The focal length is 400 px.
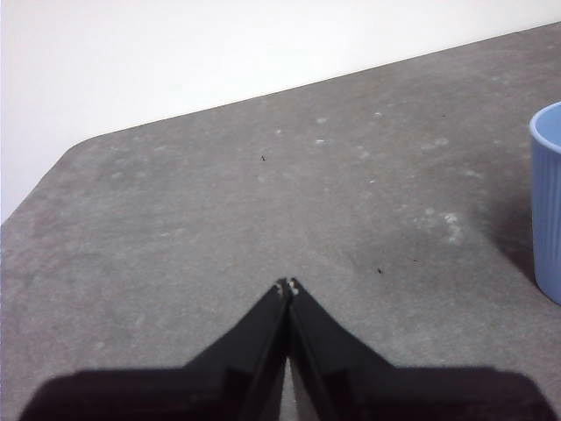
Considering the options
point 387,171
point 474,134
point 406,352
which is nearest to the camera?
point 406,352

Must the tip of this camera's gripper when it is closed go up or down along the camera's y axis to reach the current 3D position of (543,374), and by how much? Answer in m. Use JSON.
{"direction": "down", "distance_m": 0.060}

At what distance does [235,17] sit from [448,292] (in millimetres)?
585

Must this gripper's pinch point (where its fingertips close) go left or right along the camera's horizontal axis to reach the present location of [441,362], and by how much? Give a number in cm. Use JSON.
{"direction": "right", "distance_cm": 8.8}

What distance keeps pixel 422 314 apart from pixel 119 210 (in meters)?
0.361

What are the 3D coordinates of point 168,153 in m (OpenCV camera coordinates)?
(-0.176, -0.085, 0.593)

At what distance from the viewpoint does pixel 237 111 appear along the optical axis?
2.295ft

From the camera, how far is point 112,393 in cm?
5.3

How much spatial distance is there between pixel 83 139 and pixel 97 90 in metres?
0.098

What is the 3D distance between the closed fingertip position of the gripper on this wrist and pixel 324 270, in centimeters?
18.4

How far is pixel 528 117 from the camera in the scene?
455 millimetres

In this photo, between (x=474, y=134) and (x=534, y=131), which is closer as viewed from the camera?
(x=534, y=131)

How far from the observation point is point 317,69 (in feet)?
2.431

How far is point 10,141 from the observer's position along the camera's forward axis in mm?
716

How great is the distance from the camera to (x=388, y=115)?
1.787ft

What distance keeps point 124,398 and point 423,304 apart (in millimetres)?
244

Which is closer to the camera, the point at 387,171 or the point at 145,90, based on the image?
the point at 387,171

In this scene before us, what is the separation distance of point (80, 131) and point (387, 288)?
660 millimetres

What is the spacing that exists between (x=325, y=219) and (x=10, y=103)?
0.629 metres

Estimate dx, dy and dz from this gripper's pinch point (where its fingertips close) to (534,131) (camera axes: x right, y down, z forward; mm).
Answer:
(131, -69, 80)

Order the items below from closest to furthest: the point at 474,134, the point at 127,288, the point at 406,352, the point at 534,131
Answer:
1. the point at 534,131
2. the point at 406,352
3. the point at 127,288
4. the point at 474,134

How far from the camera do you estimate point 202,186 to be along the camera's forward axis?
0.481 m

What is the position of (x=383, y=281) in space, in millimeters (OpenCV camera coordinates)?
(70, 52, 290)

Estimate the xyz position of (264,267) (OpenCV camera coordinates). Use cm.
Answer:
(-1.9, 4.7, 33.1)

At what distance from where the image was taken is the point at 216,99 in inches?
28.97

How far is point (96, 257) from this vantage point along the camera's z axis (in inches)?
15.54

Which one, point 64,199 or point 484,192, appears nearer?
point 484,192
